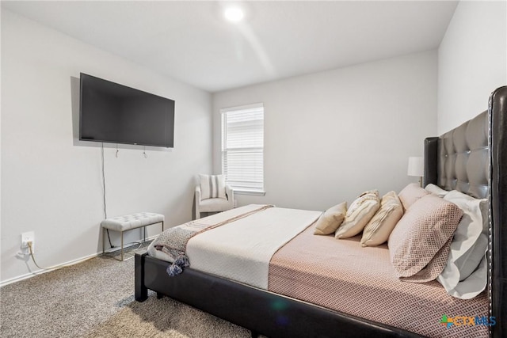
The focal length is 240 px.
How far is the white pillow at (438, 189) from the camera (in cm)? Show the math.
Edge pixels: (426, 185), (446, 195)
Real size ≈ 17.6 cm
Apparent size = √((446 - 426)² + (195 - 185)²) = 22 px
Distance = focal length × real size / apparent size = 240 × 17.6 / 22 = 192.0 cm
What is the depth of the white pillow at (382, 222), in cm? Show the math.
Edge pixels: (394, 191), (362, 246)
Real size ≈ 41.8 cm
Apparent size = √((394 - 362)² + (246 - 191)²) = 64 px
Distance = focal length × real size / apparent size = 240 × 41.8 / 64 = 156.8 cm
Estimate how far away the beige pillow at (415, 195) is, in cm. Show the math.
Edge pixels: (404, 210), (429, 192)
Real size ≈ 24.4 cm
Apparent size = √((429 - 404)² + (210 - 192)²) = 31 px
Distance = focal length × real size / apparent size = 240 × 24.4 / 31 = 188.9 cm
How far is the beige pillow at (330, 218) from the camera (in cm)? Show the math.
Edge pixels: (345, 201), (320, 235)
Real size ≈ 32.8 cm
Apparent size = √((345 - 320)² + (235 - 201)²) = 42 px
Distance = focal length × real size / apparent size = 240 × 32.8 / 42 = 187.4 cm
